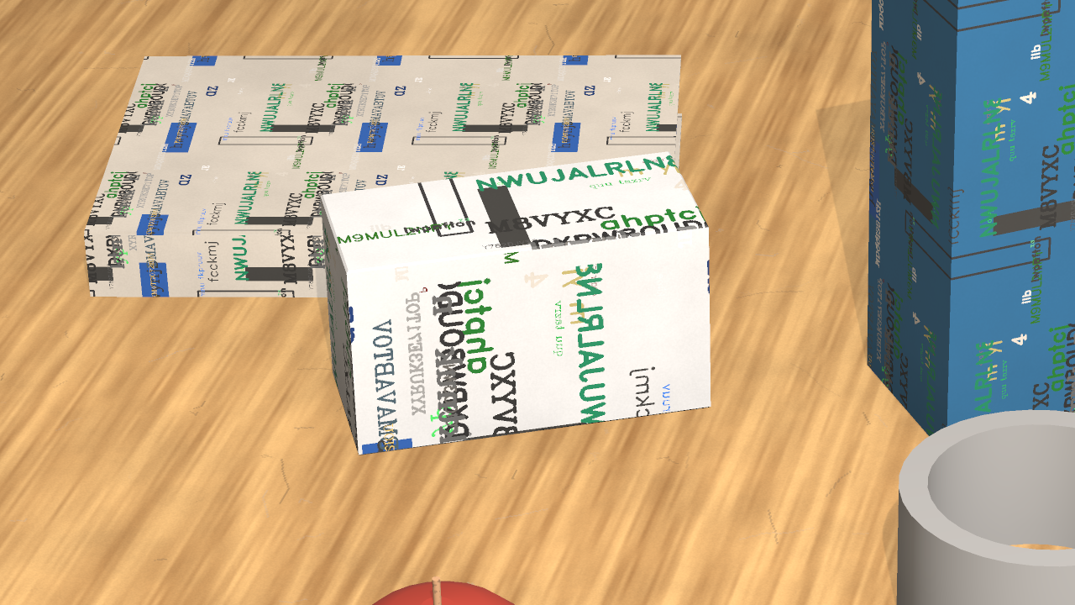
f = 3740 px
distance camera to the box @ (517,302) (m):
1.33
depth reading for point (245,576) (m):
1.28
point (610,581) camera depth (m):
1.27
direct distance the book @ (337,124)–the box @ (517,302) (m):
0.21
